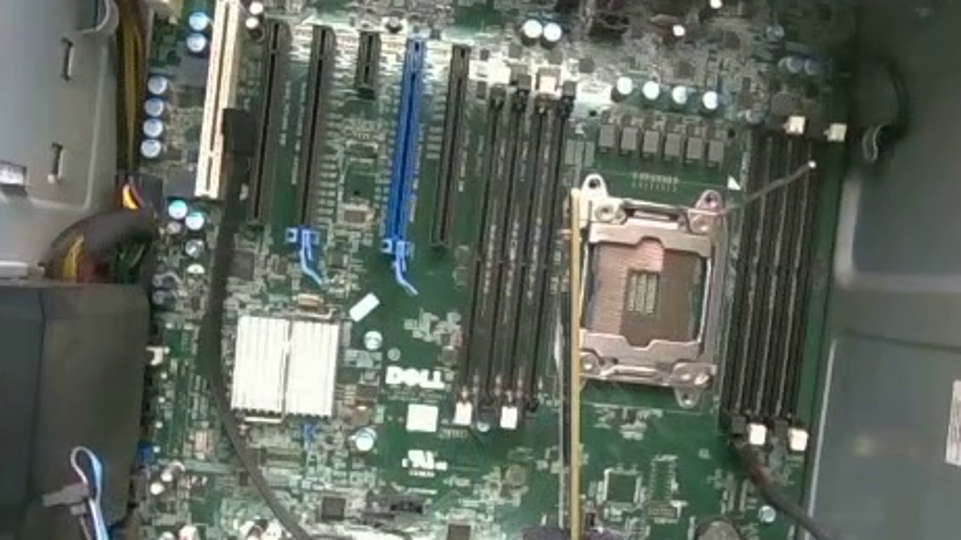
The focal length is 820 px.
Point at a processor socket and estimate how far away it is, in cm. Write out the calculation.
Pixel: (655, 265)
Edges: (644, 382), (655, 203)
Size in the image = sqrt((655 - 644)**2 + (382 - 203)**2) = 179 px
Actual size ~ 8.3 cm
Depth = focal length * actual size / size in the image = 820 * 8.3 / 179 = 38.0 cm
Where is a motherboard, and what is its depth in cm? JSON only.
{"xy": [432, 99], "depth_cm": 37.1}
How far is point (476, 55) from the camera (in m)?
0.373
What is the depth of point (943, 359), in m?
0.306
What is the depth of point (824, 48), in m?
0.390
